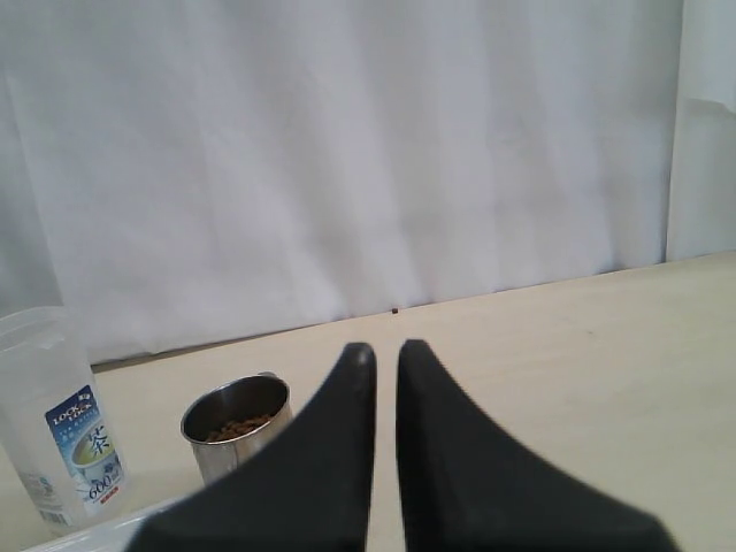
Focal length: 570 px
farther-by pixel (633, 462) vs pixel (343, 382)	0.311 meters
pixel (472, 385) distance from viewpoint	0.534 meters
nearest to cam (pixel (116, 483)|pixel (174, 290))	pixel (116, 483)
